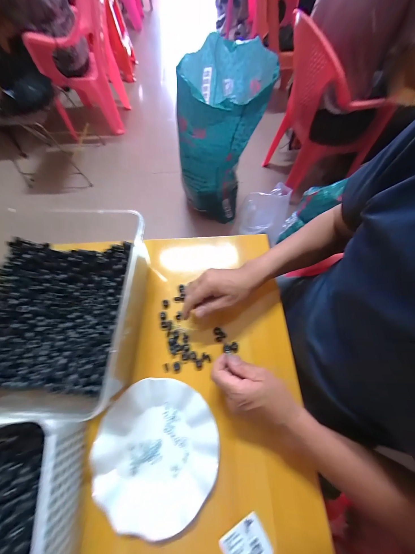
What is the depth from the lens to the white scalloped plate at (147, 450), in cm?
32.6
